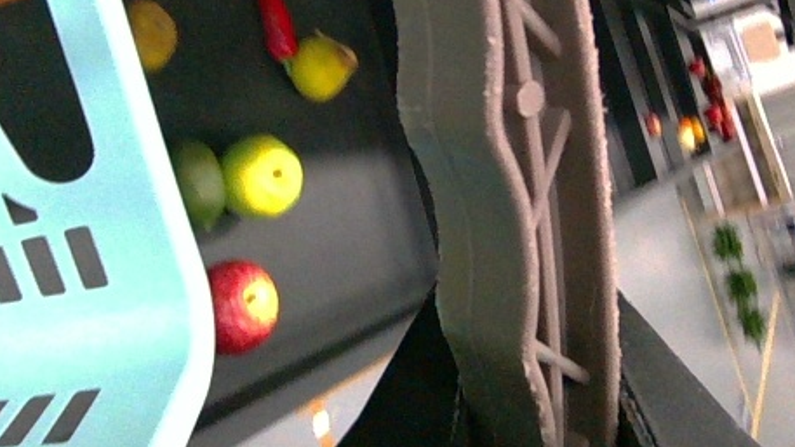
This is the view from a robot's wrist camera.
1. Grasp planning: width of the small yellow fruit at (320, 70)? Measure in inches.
2.5
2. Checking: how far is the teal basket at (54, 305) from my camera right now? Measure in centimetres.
23.2
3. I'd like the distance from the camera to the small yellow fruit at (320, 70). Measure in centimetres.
79.9
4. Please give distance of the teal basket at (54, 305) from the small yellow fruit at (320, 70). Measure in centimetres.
58.1
